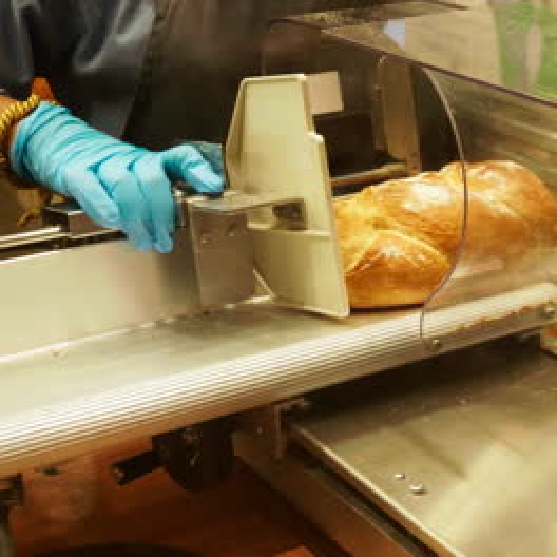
Q1. How much is the distance from the blue latex glove @ x=110, y=174 to the loaf of bread @ x=433, y=231, in m? Reply in plain English.
A1. Measured point to point, the blue latex glove @ x=110, y=174 and the loaf of bread @ x=433, y=231 are 0.31 metres apart.

Q2. Estimate the actual length of the white plastic pusher handle. Measure in m. Reply in plain English.
A2. The longest measurement of the white plastic pusher handle is around 0.22 metres.

Q3. How much distance separates the camera from the blue latex glove, in m? Reply in plain English.
A3. Looking through the camera, the blue latex glove is about 1.50 metres away.

